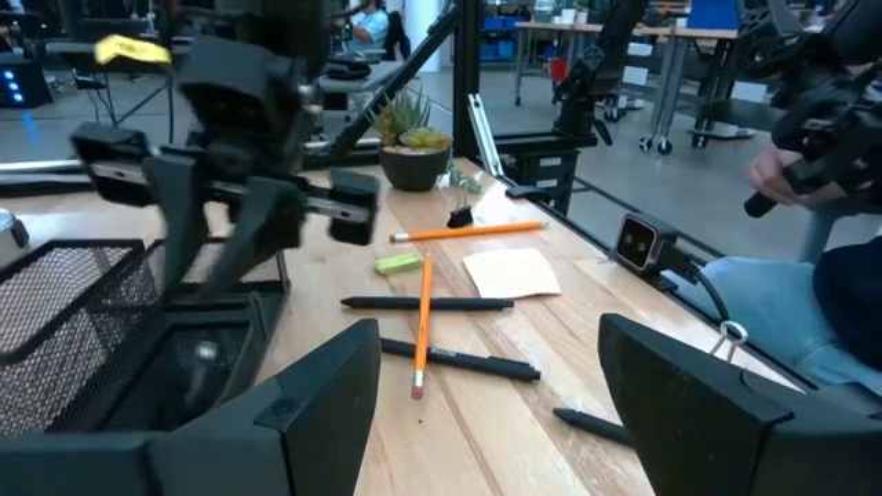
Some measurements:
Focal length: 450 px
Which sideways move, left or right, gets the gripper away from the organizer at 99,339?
Right.
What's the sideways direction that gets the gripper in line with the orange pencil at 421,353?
Left.
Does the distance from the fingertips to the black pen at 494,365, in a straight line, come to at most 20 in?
Yes.
